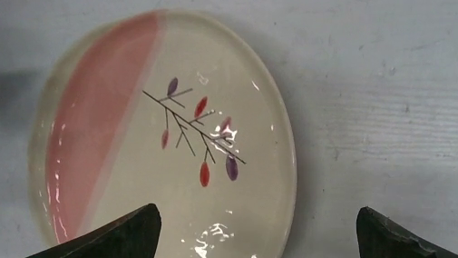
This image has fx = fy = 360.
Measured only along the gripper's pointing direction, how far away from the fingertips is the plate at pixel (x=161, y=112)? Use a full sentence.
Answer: Along the gripper's pointing direction, the plate at pixel (x=161, y=112) lies ahead of the fingertips by 10 cm.
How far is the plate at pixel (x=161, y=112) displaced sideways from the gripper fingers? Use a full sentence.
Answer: The lateral shift required before the jaws line up with the plate at pixel (x=161, y=112) is 7 cm to the left.
